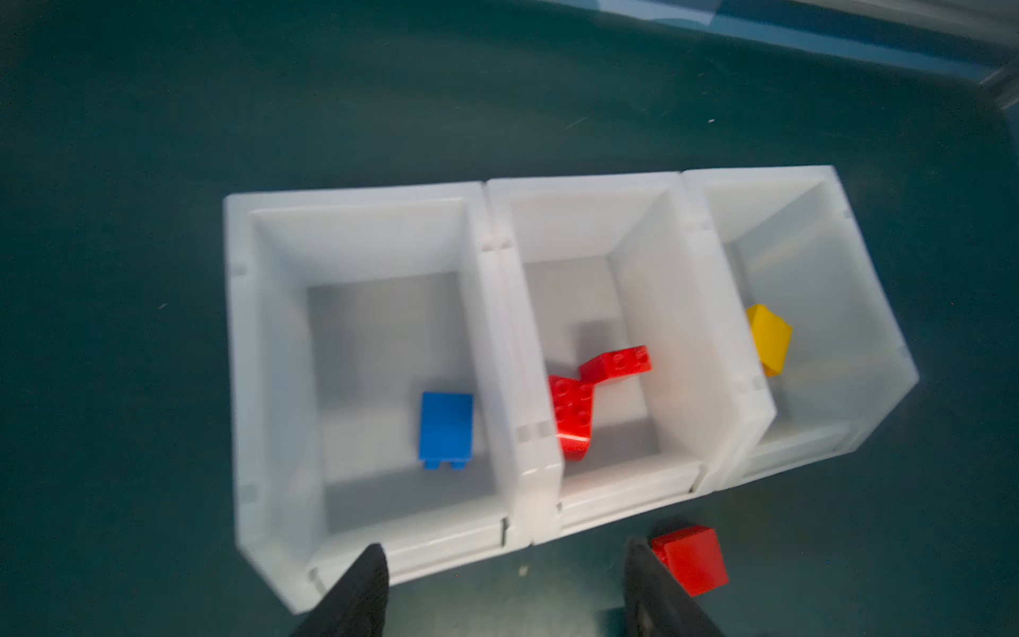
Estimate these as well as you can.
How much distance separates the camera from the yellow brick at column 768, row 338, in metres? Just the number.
0.248
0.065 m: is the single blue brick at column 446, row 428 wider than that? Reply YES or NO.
NO
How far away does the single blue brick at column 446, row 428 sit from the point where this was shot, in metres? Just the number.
0.213
